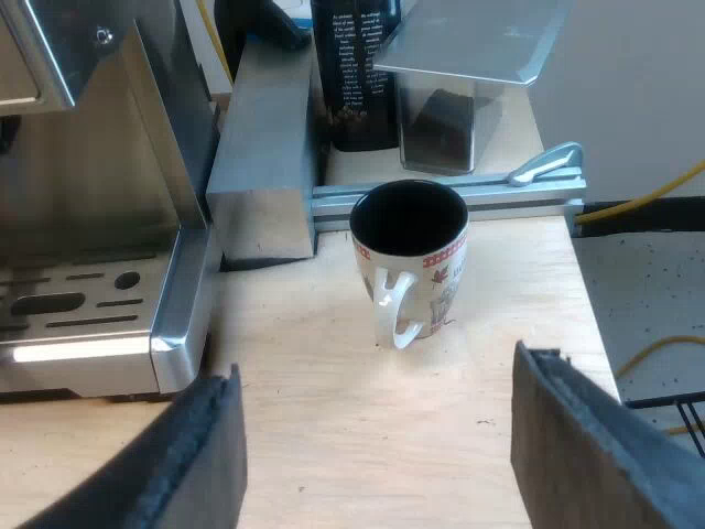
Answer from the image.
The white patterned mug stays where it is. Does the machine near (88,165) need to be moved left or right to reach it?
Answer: right
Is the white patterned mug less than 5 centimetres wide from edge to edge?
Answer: no
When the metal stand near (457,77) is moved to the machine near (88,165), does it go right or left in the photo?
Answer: left
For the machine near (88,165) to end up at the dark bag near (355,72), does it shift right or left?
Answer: right
